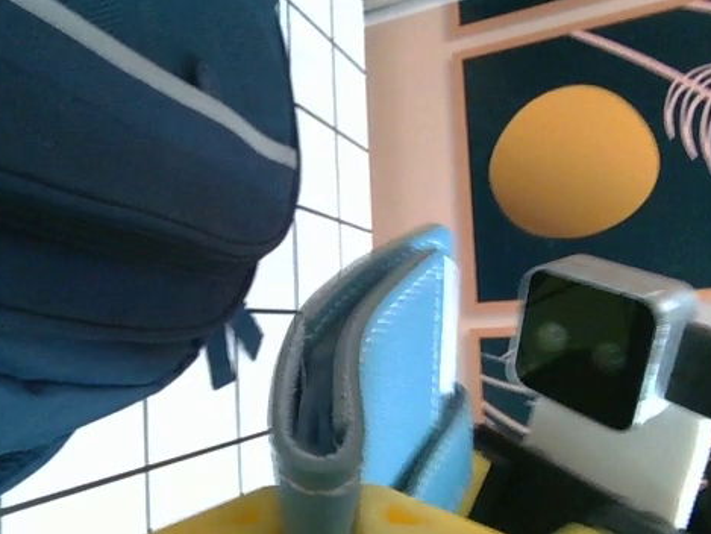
Prompt: Judging by depth only, is the spot at column 252, row 495 nearer to the viewer than the spot at column 413, row 211?
Response: yep

Prompt: Please give distance of the spot at column 557, row 132 from the spot at column 631, row 100.
Response: 8.3 cm

Prompt: How far are the spot at column 507, row 272 and the spot at column 349, row 143 from each other?
Response: 24.1 cm

Prompt: What's the camera's distance to the spot at column 557, row 132?
Response: 72.7 cm

Prompt: Let me know the depth of the spot at column 349, row 143.
Response: 69.5 cm

